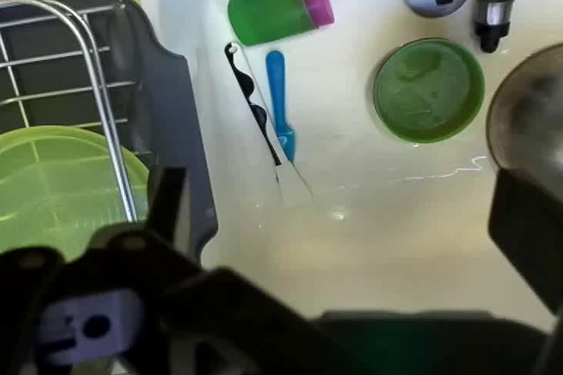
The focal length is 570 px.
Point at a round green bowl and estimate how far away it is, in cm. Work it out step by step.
Location: (428, 90)
Endpoints: (373, 90), (484, 90)
Size in the image = 484 - 373 = 111 px
Actual size ≈ 12.8 cm
Distance = focal length · actual size / size in the image = 570 · 12.8 / 111 = 65.7 cm
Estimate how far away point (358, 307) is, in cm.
69.8
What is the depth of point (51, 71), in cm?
53.2
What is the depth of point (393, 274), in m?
0.729
